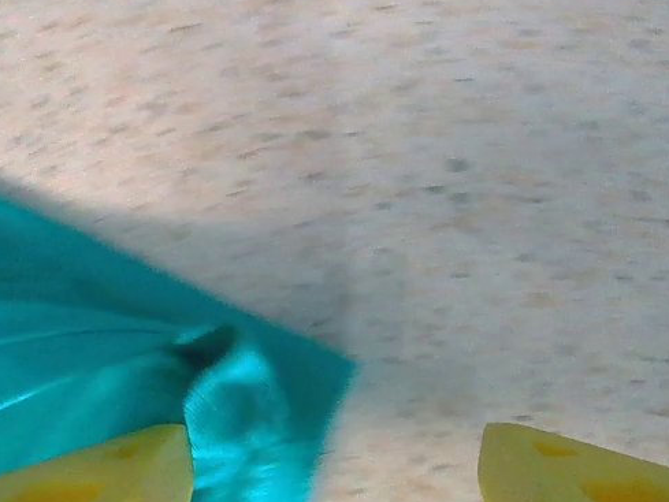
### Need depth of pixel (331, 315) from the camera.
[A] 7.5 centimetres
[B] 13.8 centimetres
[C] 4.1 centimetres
B

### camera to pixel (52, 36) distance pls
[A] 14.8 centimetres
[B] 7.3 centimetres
A

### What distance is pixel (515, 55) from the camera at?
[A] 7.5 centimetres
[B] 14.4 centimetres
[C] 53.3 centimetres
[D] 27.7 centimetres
B

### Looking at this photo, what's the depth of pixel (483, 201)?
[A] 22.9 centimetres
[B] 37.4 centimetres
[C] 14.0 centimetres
C

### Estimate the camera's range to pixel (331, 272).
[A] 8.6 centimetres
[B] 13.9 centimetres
B

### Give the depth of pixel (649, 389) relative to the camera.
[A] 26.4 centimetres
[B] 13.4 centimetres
B

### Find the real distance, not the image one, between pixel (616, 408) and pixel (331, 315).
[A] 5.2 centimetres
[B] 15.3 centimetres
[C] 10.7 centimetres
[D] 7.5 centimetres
D

